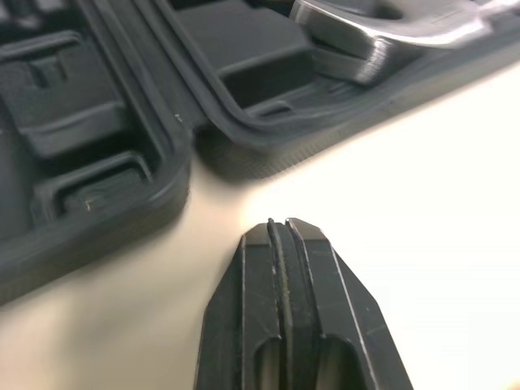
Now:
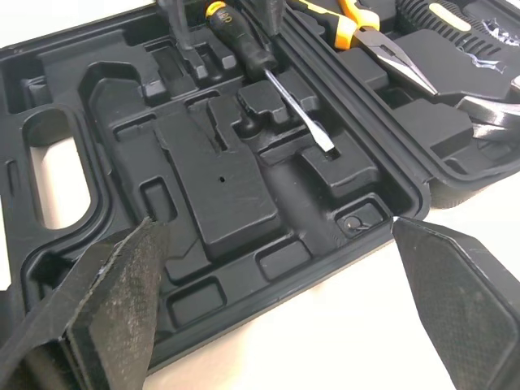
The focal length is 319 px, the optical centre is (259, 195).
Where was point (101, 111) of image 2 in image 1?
out of view
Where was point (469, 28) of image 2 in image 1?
out of view
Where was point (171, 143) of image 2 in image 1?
out of view
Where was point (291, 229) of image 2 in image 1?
out of view
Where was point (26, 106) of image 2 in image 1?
out of view
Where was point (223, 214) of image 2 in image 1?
out of view
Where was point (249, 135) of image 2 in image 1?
out of view
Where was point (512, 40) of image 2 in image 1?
out of view
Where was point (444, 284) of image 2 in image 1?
on the gripper
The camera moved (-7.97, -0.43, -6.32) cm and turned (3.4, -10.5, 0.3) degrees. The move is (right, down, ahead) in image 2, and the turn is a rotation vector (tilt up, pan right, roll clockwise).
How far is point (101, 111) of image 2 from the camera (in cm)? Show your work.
Same point in image 1: out of view, so can't triangulate
Depth by eye ≈ 20.2 cm
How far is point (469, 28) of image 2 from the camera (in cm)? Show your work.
Same point in image 1: out of view, so can't triangulate
Depth by eye ≈ 21.1 cm
